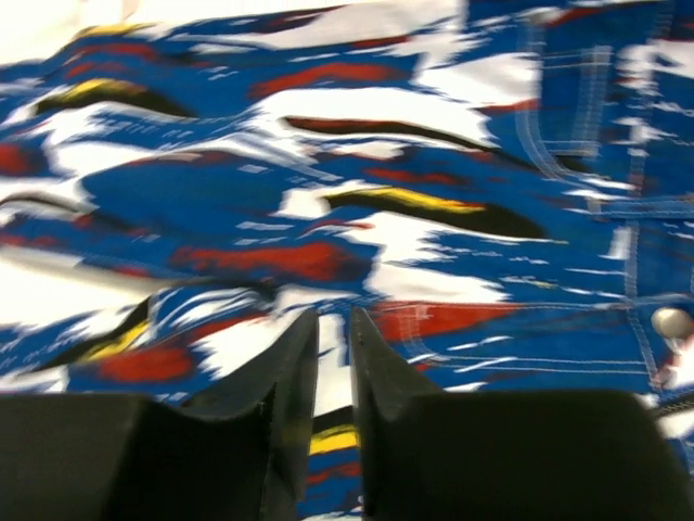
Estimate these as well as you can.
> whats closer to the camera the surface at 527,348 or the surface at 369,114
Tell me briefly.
Going with the surface at 527,348.
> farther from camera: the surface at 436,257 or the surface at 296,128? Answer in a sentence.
The surface at 296,128 is further.
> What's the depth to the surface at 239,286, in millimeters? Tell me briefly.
Depth: 268 mm.
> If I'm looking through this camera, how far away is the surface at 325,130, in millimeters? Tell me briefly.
Close to 306 mm.
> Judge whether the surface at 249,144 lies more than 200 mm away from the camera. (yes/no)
yes
